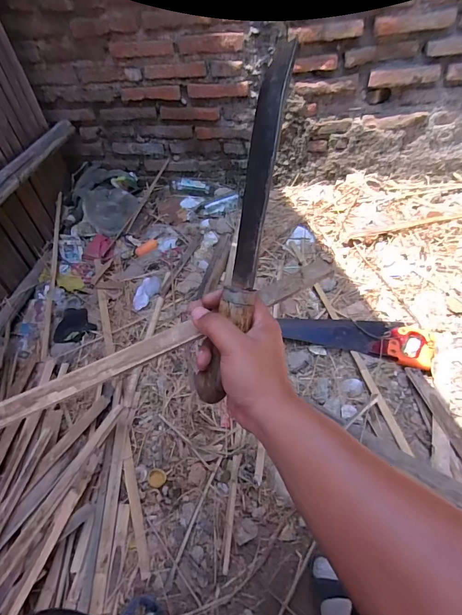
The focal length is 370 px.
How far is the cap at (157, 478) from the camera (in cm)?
80.9
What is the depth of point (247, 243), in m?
0.334
